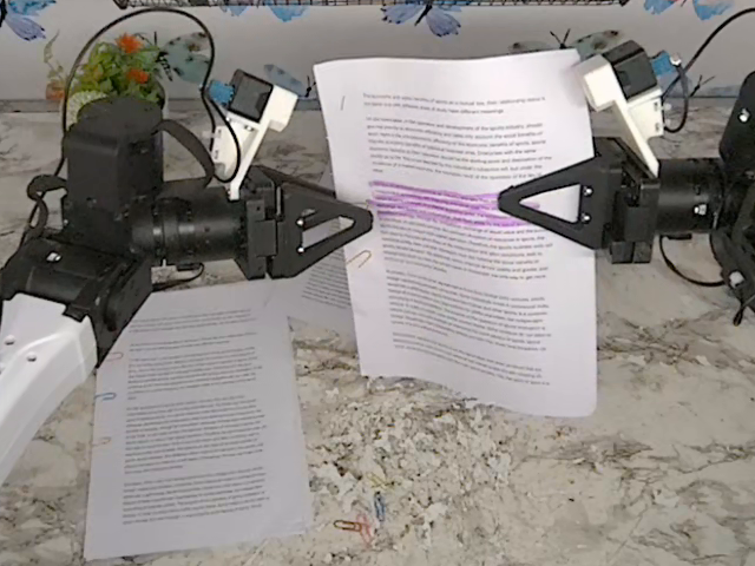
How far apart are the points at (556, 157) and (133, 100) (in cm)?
30.5
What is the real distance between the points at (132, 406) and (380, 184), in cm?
42.0
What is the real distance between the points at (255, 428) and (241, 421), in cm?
1.7
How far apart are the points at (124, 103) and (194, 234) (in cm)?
10.5
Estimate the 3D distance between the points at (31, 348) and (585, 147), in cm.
40.1
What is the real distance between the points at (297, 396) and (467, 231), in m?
0.363
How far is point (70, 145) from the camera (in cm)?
57.6
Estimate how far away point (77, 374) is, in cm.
54.9
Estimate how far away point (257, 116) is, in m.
0.654
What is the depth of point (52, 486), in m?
0.900
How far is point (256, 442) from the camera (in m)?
0.924
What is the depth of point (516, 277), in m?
0.691
